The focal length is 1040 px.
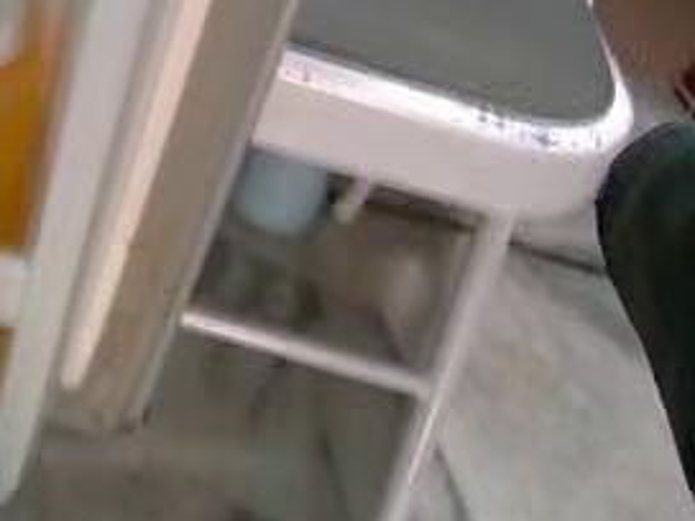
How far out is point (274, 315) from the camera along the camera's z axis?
0.892 meters

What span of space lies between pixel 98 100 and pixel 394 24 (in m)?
0.224

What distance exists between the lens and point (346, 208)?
97.5cm

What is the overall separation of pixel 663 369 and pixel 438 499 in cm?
81.3

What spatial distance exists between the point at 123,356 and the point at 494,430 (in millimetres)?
646

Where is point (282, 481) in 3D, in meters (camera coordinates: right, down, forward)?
(-0.055, 0.176, 0.855)

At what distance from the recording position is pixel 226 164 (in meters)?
0.283

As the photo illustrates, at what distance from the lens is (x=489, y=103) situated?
1.440 ft

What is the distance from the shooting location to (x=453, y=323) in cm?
69.2

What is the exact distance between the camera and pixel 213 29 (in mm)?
253

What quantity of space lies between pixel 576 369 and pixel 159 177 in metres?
0.785

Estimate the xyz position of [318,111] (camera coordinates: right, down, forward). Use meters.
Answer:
(-0.012, -0.060, 0.415)

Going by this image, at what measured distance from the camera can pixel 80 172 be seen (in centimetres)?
26.9

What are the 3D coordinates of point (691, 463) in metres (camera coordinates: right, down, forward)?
(0.028, 0.016, 0.093)

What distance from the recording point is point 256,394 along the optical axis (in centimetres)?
88.2

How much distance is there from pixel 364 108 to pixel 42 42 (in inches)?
6.46

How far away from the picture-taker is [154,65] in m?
0.251
